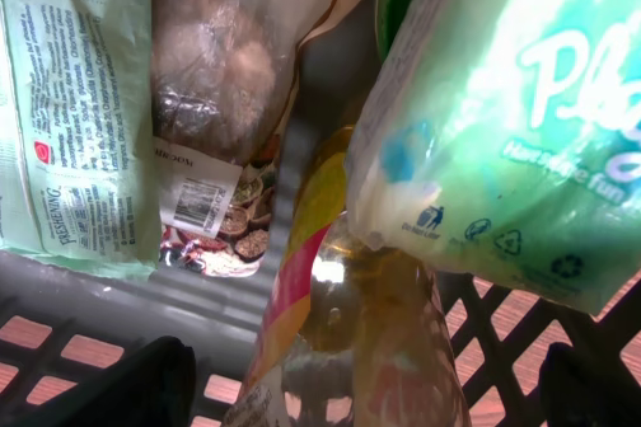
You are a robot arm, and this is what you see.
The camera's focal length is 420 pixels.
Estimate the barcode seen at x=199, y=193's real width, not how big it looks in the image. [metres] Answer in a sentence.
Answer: The width across the barcode seen at x=199, y=193 works out to 0.012 metres.
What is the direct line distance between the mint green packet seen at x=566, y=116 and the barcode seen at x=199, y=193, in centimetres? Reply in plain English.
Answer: Straight-line distance, the mint green packet seen at x=566, y=116 to the barcode seen at x=199, y=193: 13.0 centimetres.
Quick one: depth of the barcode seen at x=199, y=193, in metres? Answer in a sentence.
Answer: The z-distance from the camera to the barcode seen at x=199, y=193 is 0.151 metres.
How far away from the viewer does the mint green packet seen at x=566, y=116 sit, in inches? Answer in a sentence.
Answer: The distance between the lens and the mint green packet seen at x=566, y=116 is 2.1 inches.
